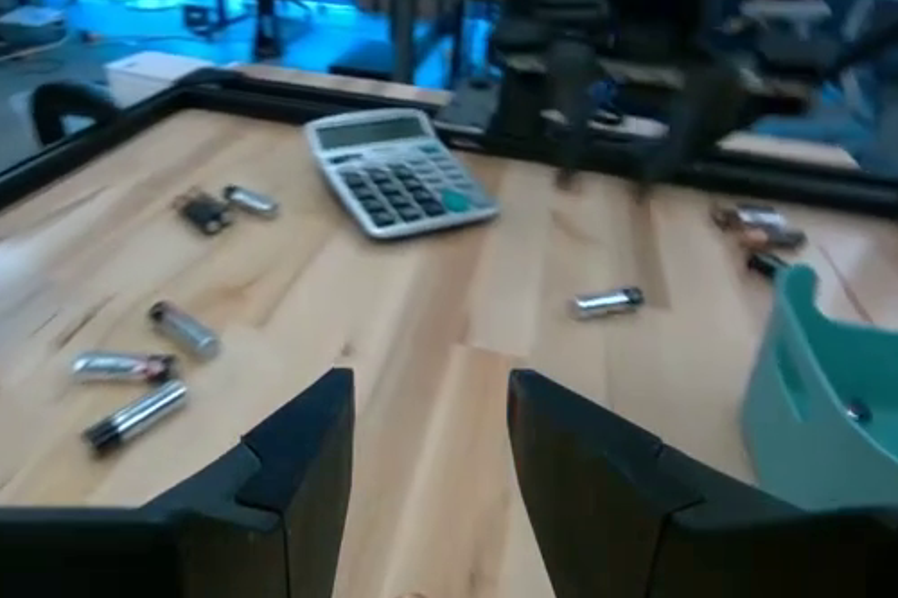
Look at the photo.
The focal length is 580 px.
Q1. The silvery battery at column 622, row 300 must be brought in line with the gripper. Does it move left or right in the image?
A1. left

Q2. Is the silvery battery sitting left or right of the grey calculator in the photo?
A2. right

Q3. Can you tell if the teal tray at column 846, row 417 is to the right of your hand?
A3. yes

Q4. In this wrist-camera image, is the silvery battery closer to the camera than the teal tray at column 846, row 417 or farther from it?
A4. farther

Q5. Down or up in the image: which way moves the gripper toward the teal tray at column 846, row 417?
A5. down

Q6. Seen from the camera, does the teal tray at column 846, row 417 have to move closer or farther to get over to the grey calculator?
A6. farther

